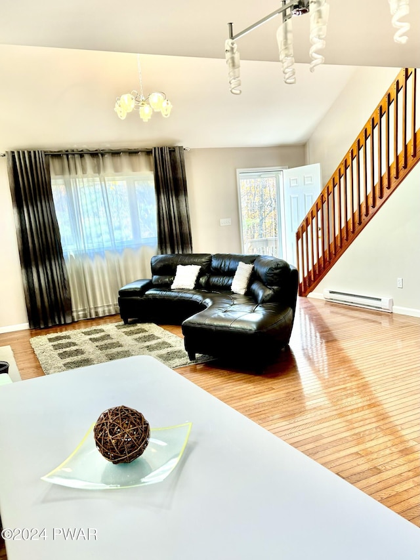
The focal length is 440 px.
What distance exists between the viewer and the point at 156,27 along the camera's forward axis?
2.32 m

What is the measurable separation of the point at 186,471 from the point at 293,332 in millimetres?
4045

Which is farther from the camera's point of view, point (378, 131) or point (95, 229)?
point (95, 229)

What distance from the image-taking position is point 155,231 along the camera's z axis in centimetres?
698

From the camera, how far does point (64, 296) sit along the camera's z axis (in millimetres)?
6336

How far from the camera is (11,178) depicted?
19.1ft

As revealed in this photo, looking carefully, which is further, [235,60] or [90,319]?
[90,319]

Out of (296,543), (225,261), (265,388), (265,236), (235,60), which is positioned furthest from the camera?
(265,236)

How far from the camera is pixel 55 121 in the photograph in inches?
223

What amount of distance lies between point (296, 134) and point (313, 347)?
4.47m

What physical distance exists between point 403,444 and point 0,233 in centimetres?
546

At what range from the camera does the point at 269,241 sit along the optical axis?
26.8ft

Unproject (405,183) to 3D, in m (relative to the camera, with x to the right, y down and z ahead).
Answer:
(2.22, -1.09, 5.03)

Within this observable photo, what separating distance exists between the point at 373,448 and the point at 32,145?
549 centimetres

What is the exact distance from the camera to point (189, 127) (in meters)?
6.62

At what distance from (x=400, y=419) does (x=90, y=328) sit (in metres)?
4.27

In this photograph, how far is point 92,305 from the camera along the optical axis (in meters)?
6.62

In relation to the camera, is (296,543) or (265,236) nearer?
(296,543)

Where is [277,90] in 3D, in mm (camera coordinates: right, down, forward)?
(956, -2664, 6227)

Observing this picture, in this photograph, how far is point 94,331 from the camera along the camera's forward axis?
19.0 ft

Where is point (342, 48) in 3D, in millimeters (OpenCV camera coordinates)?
(868, -1510, 2889)

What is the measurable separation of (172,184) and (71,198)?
1.53 metres

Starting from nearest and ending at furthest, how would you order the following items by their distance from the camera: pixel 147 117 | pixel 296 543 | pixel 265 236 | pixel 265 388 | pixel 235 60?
pixel 296 543 < pixel 235 60 < pixel 265 388 < pixel 147 117 < pixel 265 236
